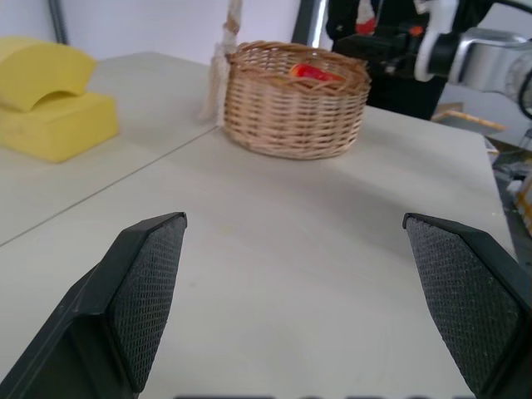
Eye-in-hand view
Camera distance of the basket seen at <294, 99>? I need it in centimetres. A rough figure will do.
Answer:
I'd say 38 centimetres.
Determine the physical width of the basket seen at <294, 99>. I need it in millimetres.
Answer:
Close to 179 millimetres.
